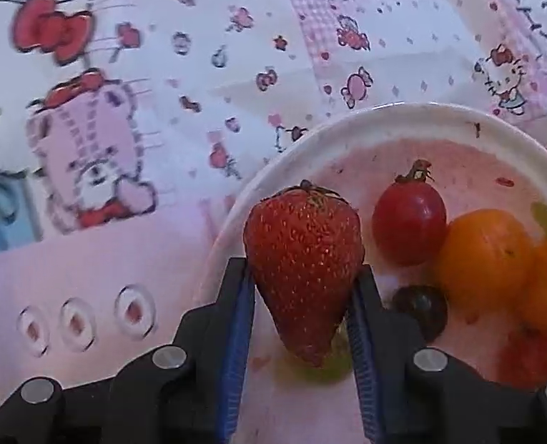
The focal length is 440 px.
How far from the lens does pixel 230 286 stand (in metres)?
0.11

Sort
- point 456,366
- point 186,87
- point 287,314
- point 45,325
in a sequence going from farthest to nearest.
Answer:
point 186,87 → point 45,325 → point 287,314 → point 456,366

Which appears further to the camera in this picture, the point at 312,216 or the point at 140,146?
the point at 140,146

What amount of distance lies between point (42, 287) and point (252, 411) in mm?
89

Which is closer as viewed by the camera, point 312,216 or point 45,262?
point 312,216

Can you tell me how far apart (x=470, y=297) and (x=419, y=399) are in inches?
4.00

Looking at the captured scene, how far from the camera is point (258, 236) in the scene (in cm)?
11.2

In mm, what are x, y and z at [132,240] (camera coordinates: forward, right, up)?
(153, -50, -7)

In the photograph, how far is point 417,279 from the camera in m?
0.18

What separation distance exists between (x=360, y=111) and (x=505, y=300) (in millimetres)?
98

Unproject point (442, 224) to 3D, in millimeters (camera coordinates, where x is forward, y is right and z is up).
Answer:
(167, 67, -2)

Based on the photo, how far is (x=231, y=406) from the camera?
7.9 centimetres

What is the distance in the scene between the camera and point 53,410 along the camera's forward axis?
0.07 meters

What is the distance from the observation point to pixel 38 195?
149mm

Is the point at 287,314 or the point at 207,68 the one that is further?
the point at 207,68

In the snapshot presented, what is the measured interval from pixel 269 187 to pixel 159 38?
0.08 metres

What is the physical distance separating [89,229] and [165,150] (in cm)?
4.1

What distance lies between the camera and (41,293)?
14.7cm

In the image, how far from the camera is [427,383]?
0.07m

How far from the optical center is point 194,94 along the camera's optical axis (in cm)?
17.0

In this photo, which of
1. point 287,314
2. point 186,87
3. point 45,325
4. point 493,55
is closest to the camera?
point 287,314

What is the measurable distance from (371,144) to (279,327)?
91 millimetres

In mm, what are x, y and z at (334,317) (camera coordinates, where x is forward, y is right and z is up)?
(109, 15, -24)
